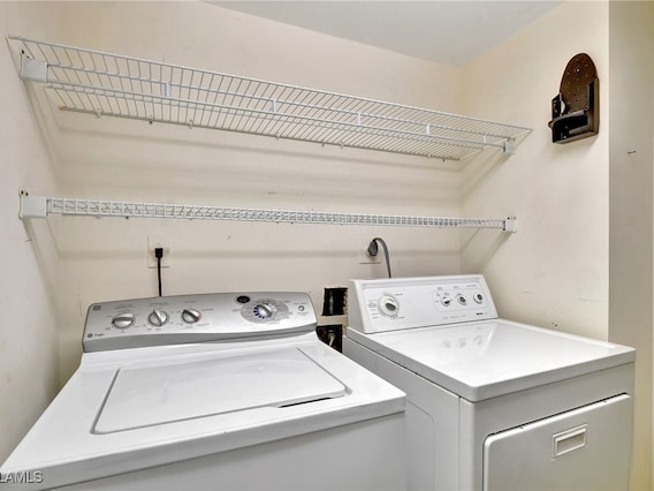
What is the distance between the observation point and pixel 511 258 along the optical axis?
5.22 ft

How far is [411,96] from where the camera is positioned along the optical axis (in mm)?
1780

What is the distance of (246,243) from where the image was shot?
144cm

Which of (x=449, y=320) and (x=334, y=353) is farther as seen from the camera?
(x=449, y=320)

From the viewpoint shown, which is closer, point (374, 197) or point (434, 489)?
point (434, 489)

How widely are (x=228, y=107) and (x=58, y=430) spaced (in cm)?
93

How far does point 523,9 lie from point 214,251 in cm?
168

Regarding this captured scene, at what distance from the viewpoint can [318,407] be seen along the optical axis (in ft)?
2.27

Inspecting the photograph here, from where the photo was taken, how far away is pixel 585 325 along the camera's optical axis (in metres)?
1.27

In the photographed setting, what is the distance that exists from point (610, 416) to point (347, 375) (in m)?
0.83

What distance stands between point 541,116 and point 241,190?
136cm

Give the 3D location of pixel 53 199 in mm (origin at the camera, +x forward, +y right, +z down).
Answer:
(883, -721, -120)

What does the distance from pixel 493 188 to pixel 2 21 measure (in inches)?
73.7

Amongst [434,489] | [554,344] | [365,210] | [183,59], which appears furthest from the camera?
[365,210]

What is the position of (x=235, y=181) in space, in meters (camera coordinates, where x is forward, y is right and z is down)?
(1.42, -0.39, -0.27)

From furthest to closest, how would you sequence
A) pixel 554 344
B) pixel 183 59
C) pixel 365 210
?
pixel 365 210, pixel 183 59, pixel 554 344

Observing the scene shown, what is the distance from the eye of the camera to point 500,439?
0.83 m

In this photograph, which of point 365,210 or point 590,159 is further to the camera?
point 365,210

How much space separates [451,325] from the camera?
1.43 meters

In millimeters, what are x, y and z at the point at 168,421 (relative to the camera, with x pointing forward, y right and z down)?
(640, -304, 338)

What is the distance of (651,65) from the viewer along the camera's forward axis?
130 cm

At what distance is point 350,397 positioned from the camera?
735 millimetres

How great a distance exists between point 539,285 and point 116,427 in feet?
5.20
